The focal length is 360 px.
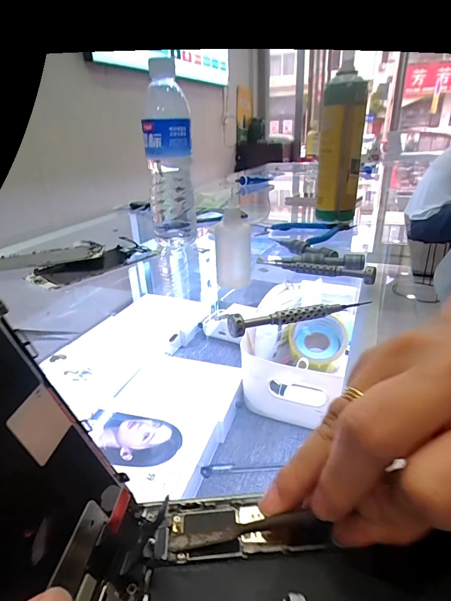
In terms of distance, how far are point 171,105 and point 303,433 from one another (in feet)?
1.616

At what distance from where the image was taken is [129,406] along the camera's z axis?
21.78 inches

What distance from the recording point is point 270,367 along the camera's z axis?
51.1 centimetres

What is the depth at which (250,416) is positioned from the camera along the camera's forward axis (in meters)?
0.574

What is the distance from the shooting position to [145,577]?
0.130 meters

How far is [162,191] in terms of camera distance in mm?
471

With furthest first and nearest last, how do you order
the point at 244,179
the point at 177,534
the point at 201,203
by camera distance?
the point at 244,179
the point at 201,203
the point at 177,534

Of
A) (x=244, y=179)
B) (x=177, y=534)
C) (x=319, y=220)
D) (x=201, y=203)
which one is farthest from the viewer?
(x=244, y=179)

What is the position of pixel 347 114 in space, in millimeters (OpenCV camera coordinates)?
(170, -259, 500)

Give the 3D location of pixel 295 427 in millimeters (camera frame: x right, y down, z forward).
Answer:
(107, 195, 551)

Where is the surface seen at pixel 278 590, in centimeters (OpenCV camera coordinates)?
(1.8, 9.8, 12.2)

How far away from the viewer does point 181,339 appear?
0.761 meters

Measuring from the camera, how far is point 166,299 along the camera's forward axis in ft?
2.669

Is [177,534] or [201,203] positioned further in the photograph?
[201,203]

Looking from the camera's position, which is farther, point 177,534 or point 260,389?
point 260,389

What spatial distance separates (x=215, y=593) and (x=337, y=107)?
21.60 inches

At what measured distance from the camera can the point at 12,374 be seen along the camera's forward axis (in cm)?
11.1

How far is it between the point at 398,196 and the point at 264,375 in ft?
8.316

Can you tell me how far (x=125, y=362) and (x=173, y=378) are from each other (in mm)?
96

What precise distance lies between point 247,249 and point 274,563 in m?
0.266

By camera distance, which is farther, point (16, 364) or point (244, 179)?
point (244, 179)

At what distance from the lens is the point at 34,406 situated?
0.370 feet

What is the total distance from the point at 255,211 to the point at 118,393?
427 mm
